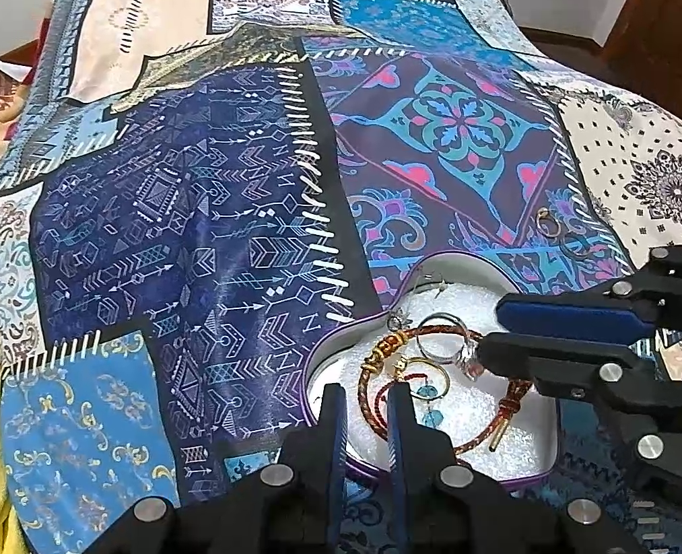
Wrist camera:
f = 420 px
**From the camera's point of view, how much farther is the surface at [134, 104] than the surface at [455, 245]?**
That's about 52mm.

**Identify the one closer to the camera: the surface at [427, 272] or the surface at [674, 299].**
It's the surface at [674, 299].

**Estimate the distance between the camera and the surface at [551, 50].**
It's about 1647mm away.

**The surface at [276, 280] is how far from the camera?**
I'd estimate 197mm.

